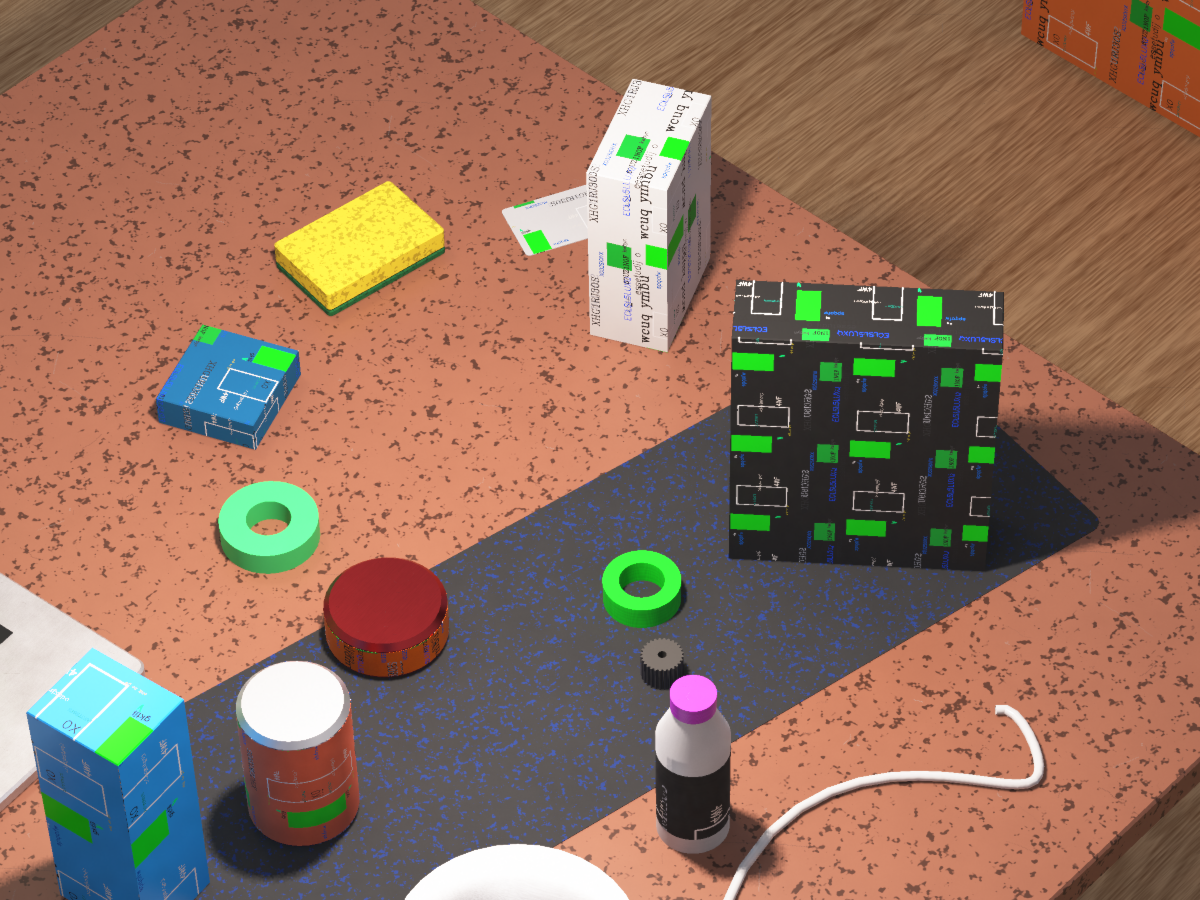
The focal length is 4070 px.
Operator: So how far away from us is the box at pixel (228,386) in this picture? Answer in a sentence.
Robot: The depth is 2.93 meters.
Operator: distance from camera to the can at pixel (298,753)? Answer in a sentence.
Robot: It's about 2.60 meters away.
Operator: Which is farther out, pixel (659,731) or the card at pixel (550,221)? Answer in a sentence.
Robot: The card at pixel (550,221) is deeper.
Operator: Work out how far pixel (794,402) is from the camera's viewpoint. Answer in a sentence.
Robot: It's roughly 2.72 meters from the lens.
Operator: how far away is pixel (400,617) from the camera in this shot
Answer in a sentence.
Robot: I'd estimate 2.77 meters.
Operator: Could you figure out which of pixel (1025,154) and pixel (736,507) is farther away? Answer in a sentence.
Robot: It's pixel (1025,154).
